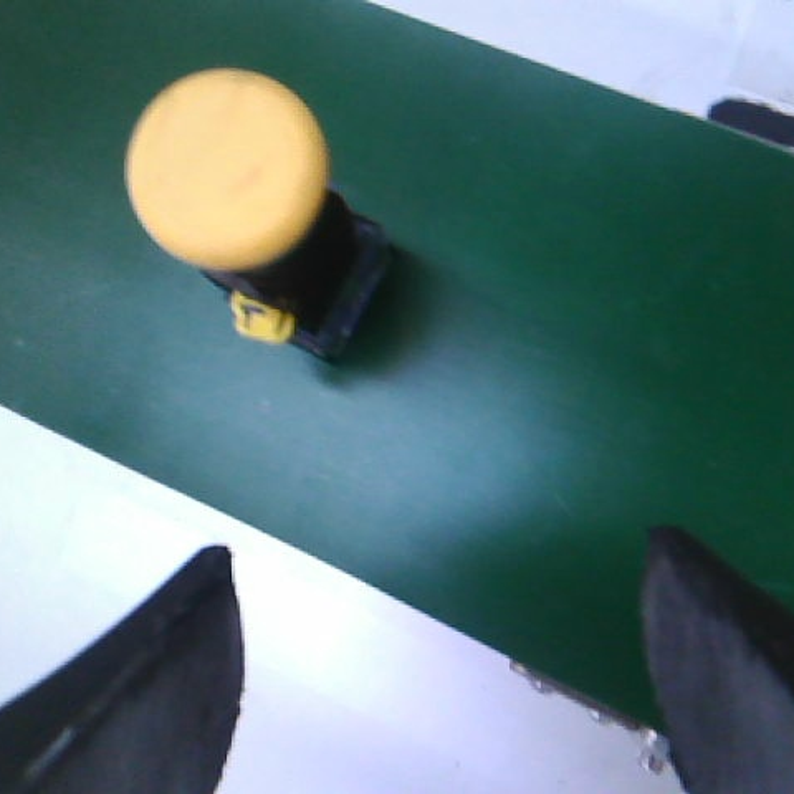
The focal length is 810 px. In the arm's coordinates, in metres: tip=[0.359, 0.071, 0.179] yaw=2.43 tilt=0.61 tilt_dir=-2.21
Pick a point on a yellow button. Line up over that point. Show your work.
Yellow button: at (227, 156)
Going straight down, the gripper lands at: (473, 596)
Offset right in the picture ≈ -0.036 m
Offset up in the picture ≈ 0.072 m
Picture right, in the arm's axes = (cos(yaw), sin(yaw)) = (cos(2.43), sin(2.43)) = (-0.757, 0.653)
Picture up, in the arm's axes = (-sin(yaw), cos(yaw)) = (-0.653, -0.757)
Move = offset right * picture right + offset up * picture up = -0.036 * (-0.757, 0.653) + 0.072 * (-0.653, -0.757) = (-0.020, -0.078) m
Target = tip + move = (0.359, 0.071) + (-0.020, -0.078) = (0.339, -0.007) m
Length of the move = sqrt((-0.020)^2 + (-0.078)^2) = 0.081 m
Lined up to begin with (within 0.02 m)? 0.081 >= 0.02, so no
